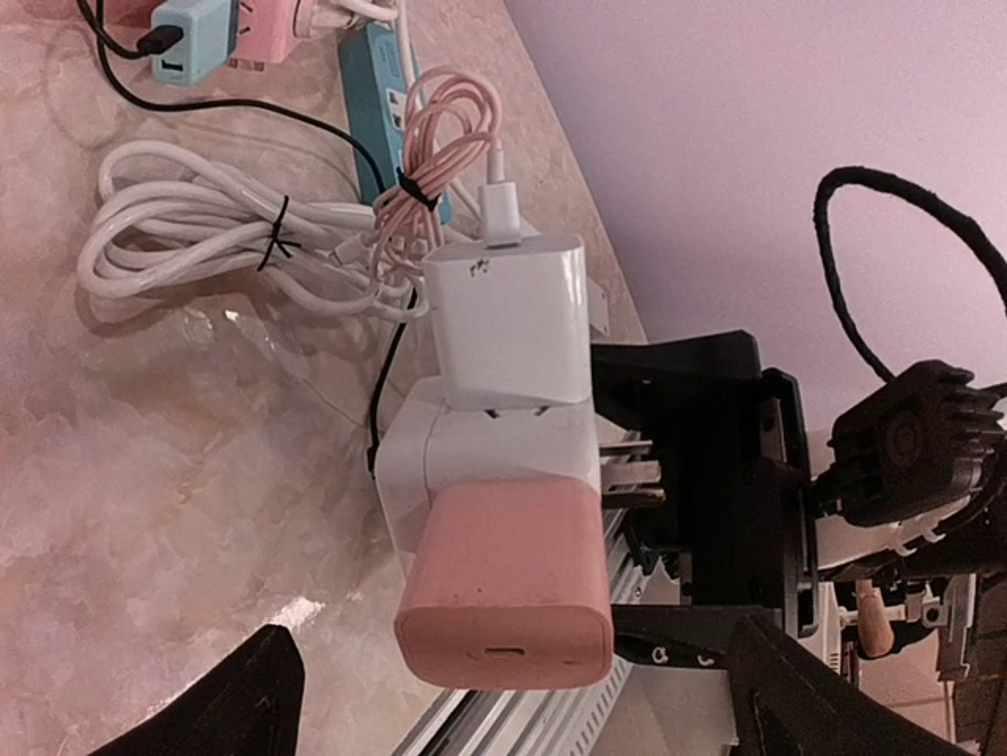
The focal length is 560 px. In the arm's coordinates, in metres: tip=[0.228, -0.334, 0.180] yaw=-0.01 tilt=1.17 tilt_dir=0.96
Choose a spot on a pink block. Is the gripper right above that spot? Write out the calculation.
Pink block: at (505, 610)
Going straight down, the gripper lands at: (505, 654)
Offset right in the picture: about -0.003 m
Offset up in the picture: about 0.008 m
Picture right, in the arm's axes = (cos(yaw), sin(yaw)) = (cos(-0.01), sin(-0.01)) = (1.000, -0.010)
Picture up, in the arm's axes = (-sin(yaw), cos(yaw)) = (0.010, 1.000)
Move = offset right * picture right + offset up * picture up = -0.003 * (1.000, -0.010) + 0.008 * (0.010, 1.000) = (-0.003, 0.008) m
New position = tip + move = (0.228, -0.334) + (-0.003, 0.008) = (0.225, -0.326) m
Length of the move = sqrt((-0.003)^2 + 0.008^2) = 0.009 m
Lined up (within 0.02 m)? 0.009 < 0.02, so yes
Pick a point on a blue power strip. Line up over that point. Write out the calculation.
Blue power strip: at (368, 54)
Going straight down, the gripper lands at: (505, 654)
Offset right in the picture: about 0.031 m (as if seen from straight overhead; perspective puts the point's pixel left of the landing spot)
Offset up in the picture: about 0.340 m
Picture right, in the arm's axes = (cos(yaw), sin(yaw)) = (cos(-0.01), sin(-0.01)) = (1.000, -0.010)
Picture up, in the arm's axes = (-sin(yaw), cos(yaw)) = (0.010, 1.000)
Move = offset right * picture right + offset up * picture up = 0.031 * (1.000, -0.010) + 0.340 * (0.010, 1.000) = (0.034, 0.340) m
New position = tip + move = (0.228, -0.334) + (0.034, 0.340) = (0.262, 0.006) m
Length of the move = sqrt(0.034^2 + 0.340^2) = 0.342 m
Already lined up (within 0.02 m)? 0.342 >= 0.02, so no
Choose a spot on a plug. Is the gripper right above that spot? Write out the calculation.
Plug: at (208, 22)
Going straight down, the gripper lands at: (505, 654)
Offset right in the picture: about -0.076 m
Offset up in the picture: about 0.231 m
Picture right, in the arm's axes = (cos(yaw), sin(yaw)) = (cos(-0.01), sin(-0.01)) = (1.000, -0.010)
Picture up, in the arm's axes = (-sin(yaw), cos(yaw)) = (0.010, 1.000)
Move = offset right * picture right + offset up * picture up = -0.076 * (1.000, -0.010) + 0.231 * (0.010, 1.000) = (-0.074, 0.232) m
New position = tip + move = (0.228, -0.334) + (-0.074, 0.232) = (0.154, -0.102) m
Length of the move = sqrt((-0.074)^2 + 0.232^2) = 0.244 m
Lined up (within 0.02 m)? 0.244 >= 0.02, so no
